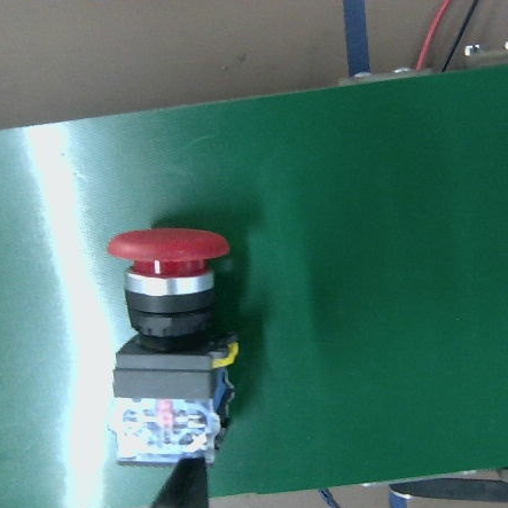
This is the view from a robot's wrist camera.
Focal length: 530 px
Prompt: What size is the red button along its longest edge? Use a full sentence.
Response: The physical length of the red button comes to roughly 3.8cm.

